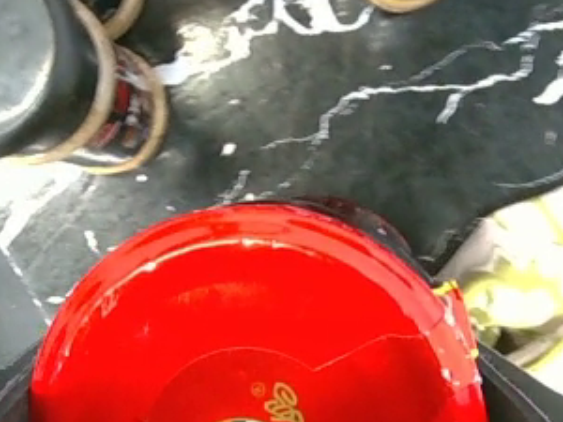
The distance from the camera to pixel column 299, row 96 is 24 centimetres.
distance from pixel column 231, row 224 to pixel column 299, row 96 is roughly 14 centimetres
In the comparison between pixel column 175, row 135 and pixel column 134, row 137, the closer to the camera is pixel column 134, row 137.
Pixel column 203, row 205 appears at a camera distance of 24 centimetres.
